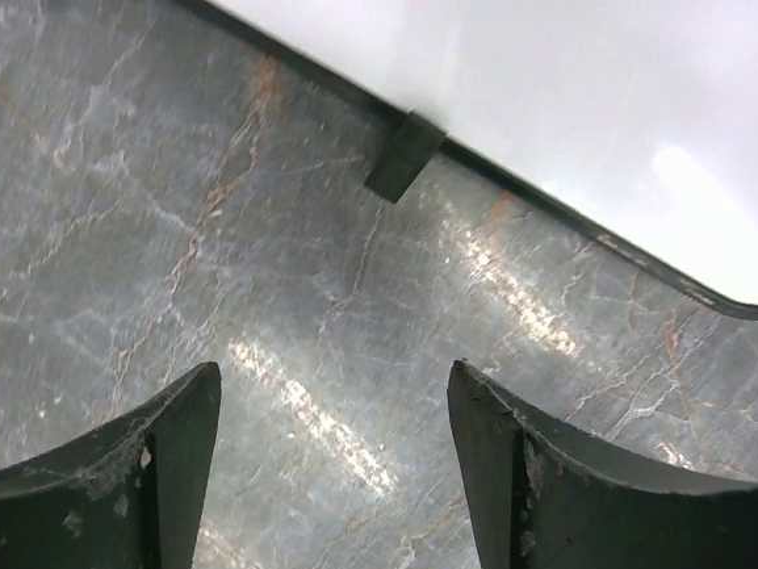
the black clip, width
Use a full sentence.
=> The physical width of the black clip comes out to 0.014 meters.
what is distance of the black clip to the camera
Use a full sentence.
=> In camera coordinates, the black clip has a depth of 0.161 meters.
